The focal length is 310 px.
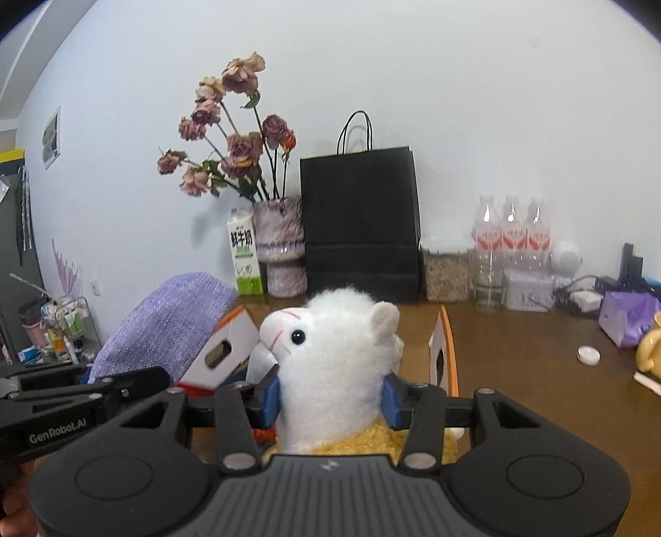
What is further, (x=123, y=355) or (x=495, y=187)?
(x=495, y=187)

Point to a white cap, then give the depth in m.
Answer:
(588, 355), 0.344 m

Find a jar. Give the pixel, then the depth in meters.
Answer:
(446, 272), 0.609 meters

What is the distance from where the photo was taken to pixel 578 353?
14.14 inches

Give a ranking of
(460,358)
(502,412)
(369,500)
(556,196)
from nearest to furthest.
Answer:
(369,500) → (502,412) → (460,358) → (556,196)

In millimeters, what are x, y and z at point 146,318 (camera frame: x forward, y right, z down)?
(186, -128, 14)

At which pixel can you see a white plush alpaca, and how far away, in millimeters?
[330, 350], 123 millimeters

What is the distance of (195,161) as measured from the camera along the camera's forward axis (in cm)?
85.2

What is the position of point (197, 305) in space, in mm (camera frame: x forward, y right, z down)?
(207, -96, 5)

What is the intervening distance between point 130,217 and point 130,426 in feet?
4.28

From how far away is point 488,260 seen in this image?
577 mm

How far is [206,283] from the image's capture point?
217 mm

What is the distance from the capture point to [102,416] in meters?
0.11

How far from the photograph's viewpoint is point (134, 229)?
105.6 centimetres

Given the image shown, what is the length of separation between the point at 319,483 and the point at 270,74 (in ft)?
3.01

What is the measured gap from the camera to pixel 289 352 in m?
0.13

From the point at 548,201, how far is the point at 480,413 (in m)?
0.72

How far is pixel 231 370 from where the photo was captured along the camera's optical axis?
1.444 ft

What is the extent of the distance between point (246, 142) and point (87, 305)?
1.60 m

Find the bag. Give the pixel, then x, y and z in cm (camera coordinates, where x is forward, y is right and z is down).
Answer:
(173, 326), at (19.3, -10.9, 1.9)

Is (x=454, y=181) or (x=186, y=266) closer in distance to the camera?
(x=454, y=181)
